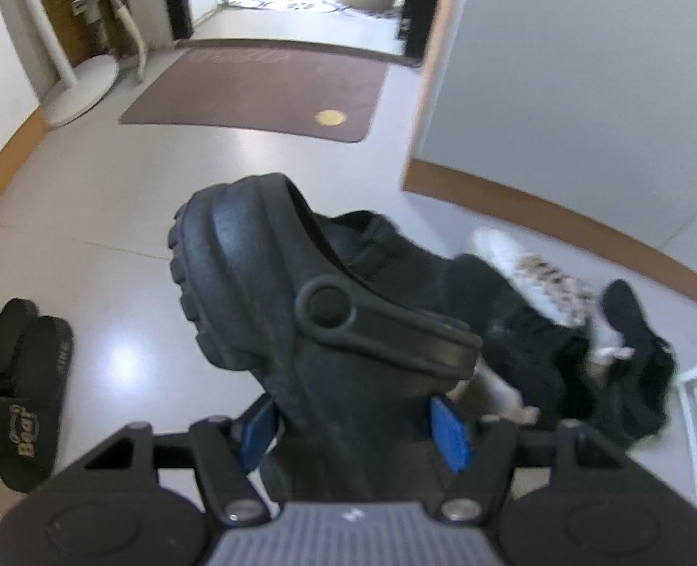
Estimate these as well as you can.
(1) Give a pixel on the black chunky clog, and its distance along the optical axis in centimeters.
Solution: x=317, y=321, 11 cm
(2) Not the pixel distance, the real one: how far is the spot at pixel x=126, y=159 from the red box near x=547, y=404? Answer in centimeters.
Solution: no red box in this image
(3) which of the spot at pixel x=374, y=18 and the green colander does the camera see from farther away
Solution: not in view
(4) Need depth of the spot at pixel x=217, y=73 from the camera. Answer in centimeters.
Solution: 77 cm
(5) Point to a brown doormat.
Solution: x=267, y=92
(6) Looking at this photo, would you say the spot at pixel x=208, y=498 is nearer to the camera than the spot at pixel x=322, y=426? (yes/no)
Solution: yes
